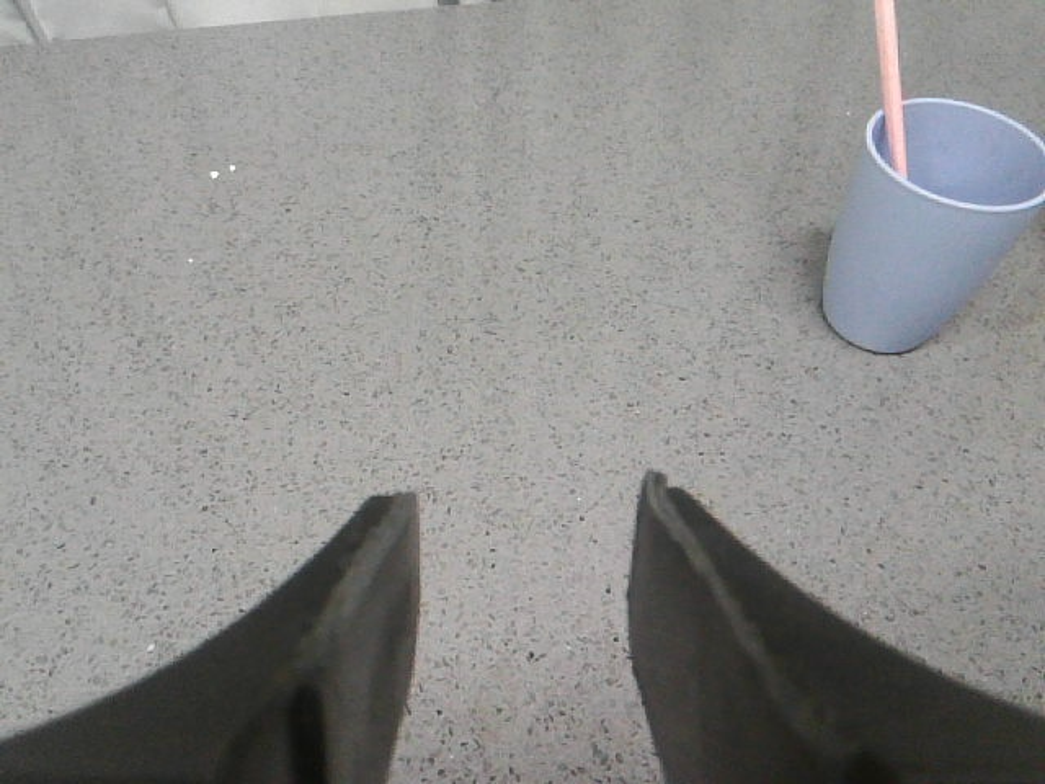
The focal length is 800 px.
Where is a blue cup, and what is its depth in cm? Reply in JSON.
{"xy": [920, 240], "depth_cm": 33.7}
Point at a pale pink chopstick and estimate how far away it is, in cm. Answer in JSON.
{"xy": [902, 147], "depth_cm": 35.7}
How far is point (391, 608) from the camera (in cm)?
10.0
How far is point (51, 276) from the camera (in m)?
0.43
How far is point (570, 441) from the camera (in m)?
0.37
